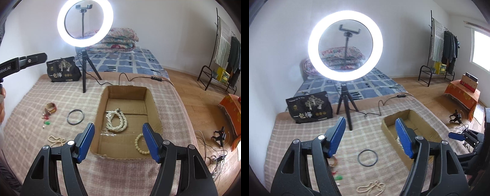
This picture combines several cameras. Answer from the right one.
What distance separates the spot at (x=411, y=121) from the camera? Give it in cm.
41.8 cm

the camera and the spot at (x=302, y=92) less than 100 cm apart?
yep

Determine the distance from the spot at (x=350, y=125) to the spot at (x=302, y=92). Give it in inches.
24.8 in

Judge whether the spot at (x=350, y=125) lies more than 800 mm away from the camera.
nope

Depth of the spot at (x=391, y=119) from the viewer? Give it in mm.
398 mm

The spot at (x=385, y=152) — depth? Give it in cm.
29.7 cm

